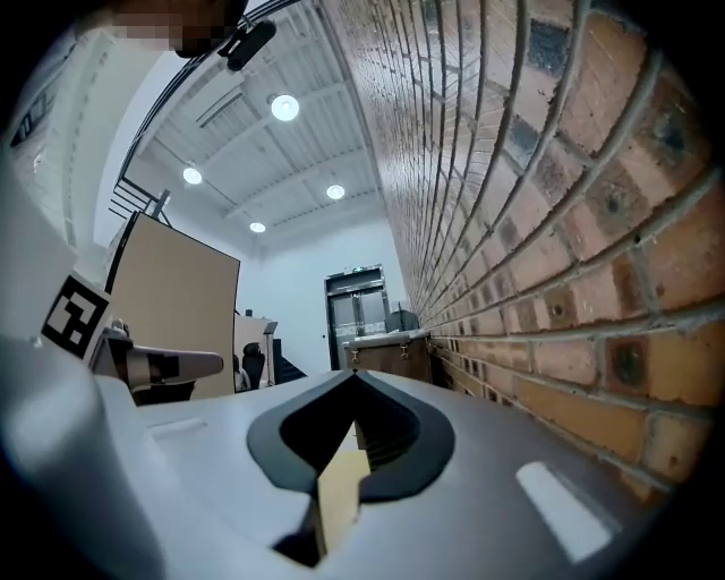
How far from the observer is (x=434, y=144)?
34.4 cm

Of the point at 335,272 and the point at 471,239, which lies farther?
the point at 335,272

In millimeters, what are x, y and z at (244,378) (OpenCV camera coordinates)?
(-1261, 1024, 1528)

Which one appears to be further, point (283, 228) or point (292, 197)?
point (283, 228)

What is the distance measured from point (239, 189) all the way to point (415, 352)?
6295 mm

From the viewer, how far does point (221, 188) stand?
3998 millimetres

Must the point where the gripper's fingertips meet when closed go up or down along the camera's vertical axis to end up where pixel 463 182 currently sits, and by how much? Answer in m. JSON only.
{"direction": "up", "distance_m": 0.262}

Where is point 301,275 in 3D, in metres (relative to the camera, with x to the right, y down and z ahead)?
(-1.920, -0.333, 5.552)

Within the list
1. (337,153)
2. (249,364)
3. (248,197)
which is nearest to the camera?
(249,364)

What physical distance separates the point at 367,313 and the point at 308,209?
171.69 inches

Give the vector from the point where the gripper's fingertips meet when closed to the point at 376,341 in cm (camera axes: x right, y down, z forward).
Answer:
(8.5, 19.6, 63.1)

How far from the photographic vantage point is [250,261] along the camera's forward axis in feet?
18.96

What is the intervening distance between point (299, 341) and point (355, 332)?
177.5cm

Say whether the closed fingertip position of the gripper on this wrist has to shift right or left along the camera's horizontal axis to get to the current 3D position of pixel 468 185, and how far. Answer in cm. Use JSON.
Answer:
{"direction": "right", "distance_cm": 21.9}

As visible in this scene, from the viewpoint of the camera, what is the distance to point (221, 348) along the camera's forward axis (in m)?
0.99

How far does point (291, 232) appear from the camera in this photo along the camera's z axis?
6158mm

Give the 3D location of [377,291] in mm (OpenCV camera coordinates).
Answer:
(538, 172, 4891)

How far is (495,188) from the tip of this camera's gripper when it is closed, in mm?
304

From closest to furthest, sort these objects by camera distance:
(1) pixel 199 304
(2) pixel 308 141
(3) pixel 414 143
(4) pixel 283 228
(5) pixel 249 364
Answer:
(3) pixel 414 143 → (1) pixel 199 304 → (5) pixel 249 364 → (2) pixel 308 141 → (4) pixel 283 228

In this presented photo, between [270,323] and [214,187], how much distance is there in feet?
14.92

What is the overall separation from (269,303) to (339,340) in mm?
2878

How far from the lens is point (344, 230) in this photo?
5.61 meters

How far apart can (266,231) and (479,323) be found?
784.8cm

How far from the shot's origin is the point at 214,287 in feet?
3.42

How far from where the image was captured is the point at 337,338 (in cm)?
484.4

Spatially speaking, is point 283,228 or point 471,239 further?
point 283,228

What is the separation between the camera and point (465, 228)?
34.2 centimetres
